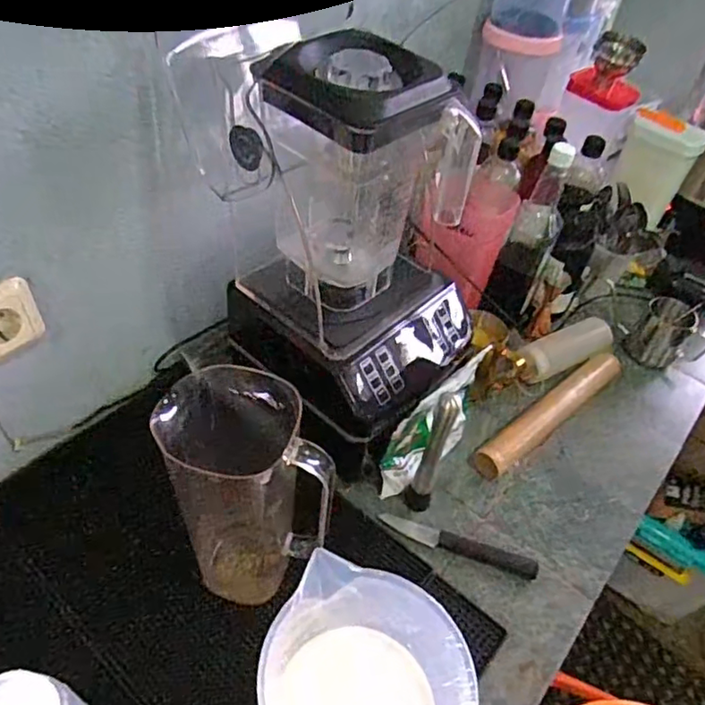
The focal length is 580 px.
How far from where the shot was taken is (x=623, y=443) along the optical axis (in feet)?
2.691

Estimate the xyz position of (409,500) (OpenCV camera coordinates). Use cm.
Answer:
(7.2, 18.7, 73.7)

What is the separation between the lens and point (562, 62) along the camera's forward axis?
1.119 meters

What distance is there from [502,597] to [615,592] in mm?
1188

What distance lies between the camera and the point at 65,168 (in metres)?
0.559

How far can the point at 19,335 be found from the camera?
0.602 meters

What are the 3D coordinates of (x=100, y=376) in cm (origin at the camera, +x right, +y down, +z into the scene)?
(-32.3, 3.0, 74.9)

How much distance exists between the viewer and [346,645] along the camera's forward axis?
50.1cm

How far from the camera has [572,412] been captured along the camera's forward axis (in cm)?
83.9

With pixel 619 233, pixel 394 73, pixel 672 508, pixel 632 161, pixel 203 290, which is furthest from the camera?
pixel 672 508

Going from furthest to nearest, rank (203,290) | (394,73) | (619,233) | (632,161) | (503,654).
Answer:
(632,161) → (619,233) → (203,290) → (503,654) → (394,73)

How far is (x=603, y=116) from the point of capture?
108.5cm

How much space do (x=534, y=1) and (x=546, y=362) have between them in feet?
2.006

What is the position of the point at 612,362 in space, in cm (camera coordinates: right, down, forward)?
(39.8, 1.6, 89.4)

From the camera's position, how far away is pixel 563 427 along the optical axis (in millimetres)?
833

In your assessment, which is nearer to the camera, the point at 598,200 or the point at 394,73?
the point at 394,73

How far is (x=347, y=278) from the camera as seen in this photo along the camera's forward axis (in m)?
0.634

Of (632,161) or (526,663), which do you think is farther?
(632,161)

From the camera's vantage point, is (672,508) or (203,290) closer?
(203,290)

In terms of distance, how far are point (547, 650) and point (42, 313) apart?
0.658 meters

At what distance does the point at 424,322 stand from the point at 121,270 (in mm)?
363

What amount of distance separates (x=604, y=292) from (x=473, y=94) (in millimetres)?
440

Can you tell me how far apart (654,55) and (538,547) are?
1.376 meters
